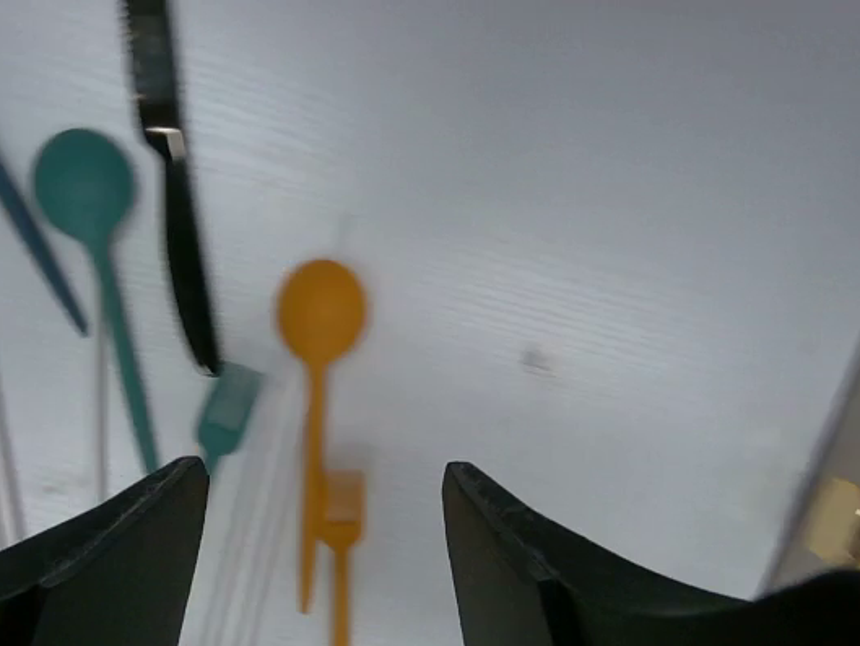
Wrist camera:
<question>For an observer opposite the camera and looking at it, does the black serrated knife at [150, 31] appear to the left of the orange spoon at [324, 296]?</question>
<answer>no</answer>
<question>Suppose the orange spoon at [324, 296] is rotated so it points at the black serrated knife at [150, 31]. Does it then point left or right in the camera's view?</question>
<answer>left</answer>
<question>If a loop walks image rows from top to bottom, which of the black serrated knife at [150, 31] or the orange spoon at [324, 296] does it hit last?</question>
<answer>the orange spoon</answer>
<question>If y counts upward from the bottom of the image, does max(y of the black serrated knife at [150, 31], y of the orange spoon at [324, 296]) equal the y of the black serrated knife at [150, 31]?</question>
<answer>yes</answer>
